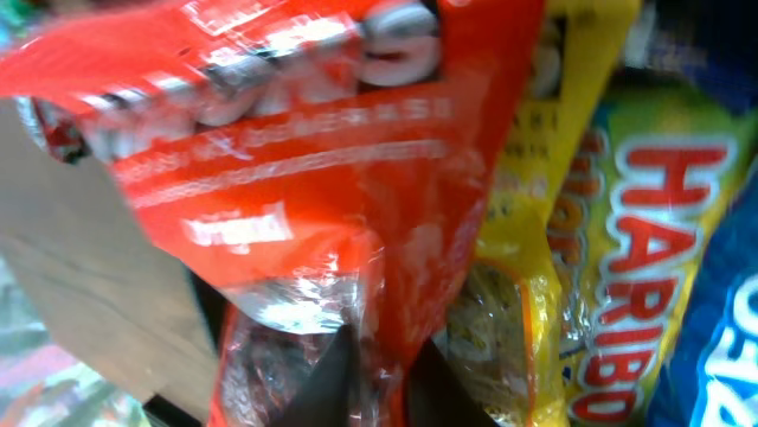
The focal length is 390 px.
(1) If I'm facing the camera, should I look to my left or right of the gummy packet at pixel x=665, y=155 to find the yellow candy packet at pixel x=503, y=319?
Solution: right
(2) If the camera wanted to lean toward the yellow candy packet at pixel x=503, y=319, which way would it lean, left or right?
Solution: right
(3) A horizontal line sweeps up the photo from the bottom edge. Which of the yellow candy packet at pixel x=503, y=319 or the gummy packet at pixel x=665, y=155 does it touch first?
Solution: the yellow candy packet
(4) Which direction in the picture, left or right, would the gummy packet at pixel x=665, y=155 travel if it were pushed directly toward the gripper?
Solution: left
